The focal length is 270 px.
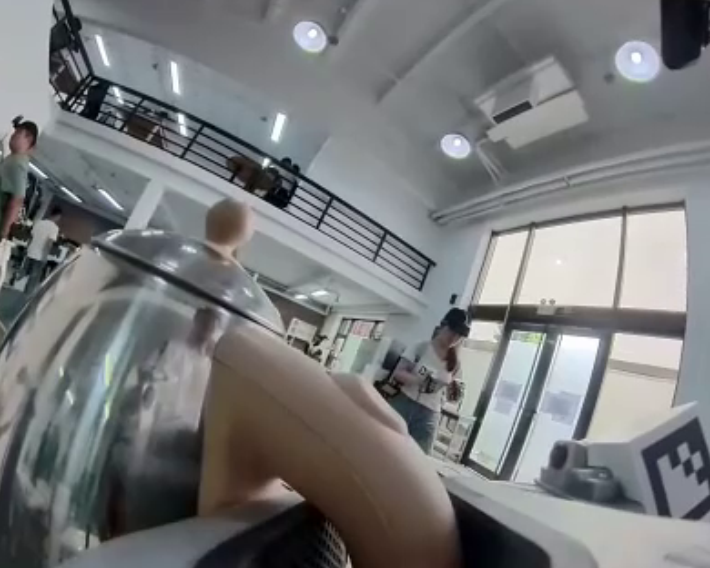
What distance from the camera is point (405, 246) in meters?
6.04

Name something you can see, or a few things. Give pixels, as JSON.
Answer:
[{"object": "handle", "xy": [363, 488]}]

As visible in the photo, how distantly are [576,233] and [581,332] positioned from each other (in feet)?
5.90

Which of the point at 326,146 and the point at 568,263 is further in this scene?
the point at 326,146

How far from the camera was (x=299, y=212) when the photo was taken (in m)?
5.31

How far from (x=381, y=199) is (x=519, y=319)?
12.226 ft

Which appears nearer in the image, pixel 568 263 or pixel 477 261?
pixel 568 263

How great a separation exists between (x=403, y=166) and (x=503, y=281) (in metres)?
3.34

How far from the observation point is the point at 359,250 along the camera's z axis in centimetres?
569.0

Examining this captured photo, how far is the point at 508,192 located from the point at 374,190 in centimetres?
269.5

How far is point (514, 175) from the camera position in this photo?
4.95m

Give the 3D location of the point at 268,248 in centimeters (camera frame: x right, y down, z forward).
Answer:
(-167.2, -71.6, 542.5)

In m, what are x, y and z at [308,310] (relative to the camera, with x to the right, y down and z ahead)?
(-1.437, 0.786, 8.510)

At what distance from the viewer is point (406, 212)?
20.394 ft

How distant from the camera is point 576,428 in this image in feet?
8.09

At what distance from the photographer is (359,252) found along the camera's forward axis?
5.47 m

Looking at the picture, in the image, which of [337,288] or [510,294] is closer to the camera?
[510,294]

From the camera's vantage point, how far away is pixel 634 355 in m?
2.32
